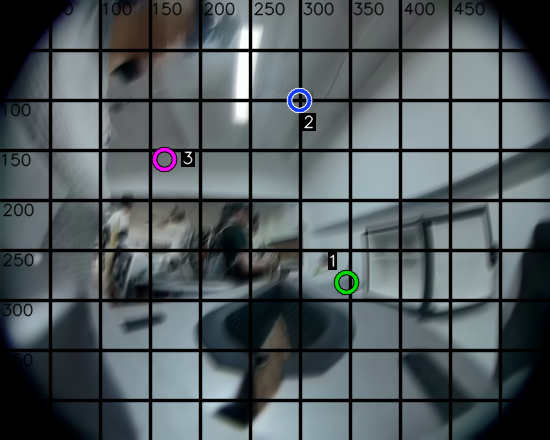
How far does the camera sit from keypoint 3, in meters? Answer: 2.21 meters.
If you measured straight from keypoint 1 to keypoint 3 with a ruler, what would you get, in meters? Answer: 4.02 meters.
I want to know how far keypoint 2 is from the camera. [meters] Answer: 1.33 meters.
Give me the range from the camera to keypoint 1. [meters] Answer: 1.37 meters.
